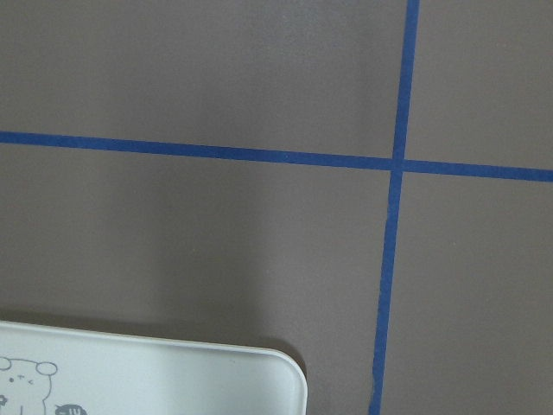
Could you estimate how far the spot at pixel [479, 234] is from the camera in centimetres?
Around 33.4 centimeters.
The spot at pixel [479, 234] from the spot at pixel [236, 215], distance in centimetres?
Around 20.5 centimeters.
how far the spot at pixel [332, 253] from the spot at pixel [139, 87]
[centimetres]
Around 21.5 centimeters.
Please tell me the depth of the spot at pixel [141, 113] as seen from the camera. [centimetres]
Around 33.7 centimeters.
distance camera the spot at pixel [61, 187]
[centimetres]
Around 34.3 centimeters.
